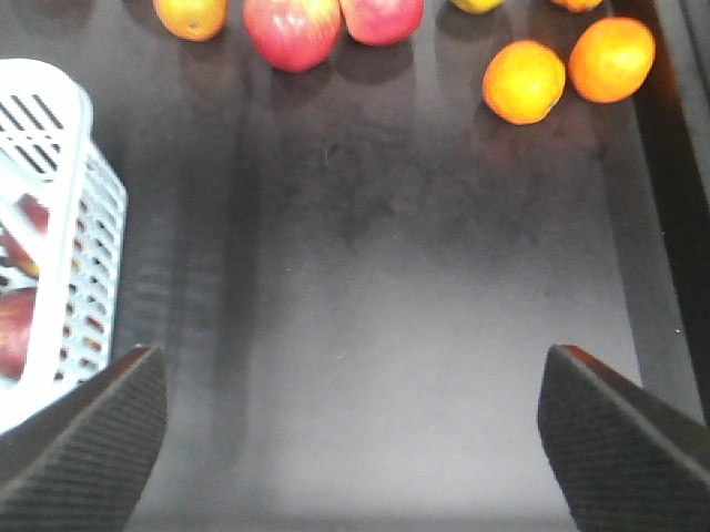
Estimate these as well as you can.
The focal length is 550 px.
Operator: how about the surface at (160, 17), is it farther than 16 in from the camera
Robot: yes
Operator: How far does the surface at (36, 331) lie from the point of view of this shot?
Robot: 13.8 in
Operator: Give an estimate of the distance between the surface at (605, 340) and the surface at (382, 147).
Robot: 10.6 in
Operator: Depth comparison between the surface at (60, 505) and the surface at (605, 340): which is farther?
Robot: the surface at (605, 340)
Operator: What's the range from the camera to the surface at (71, 72)?
Robot: 23.2 in
Operator: The surface at (382, 147) or the surface at (66, 423), farther from camera?
Robot: the surface at (382, 147)
Operator: How far is the surface at (71, 72) located from the surface at (60, 505)?
Robot: 24.3 in
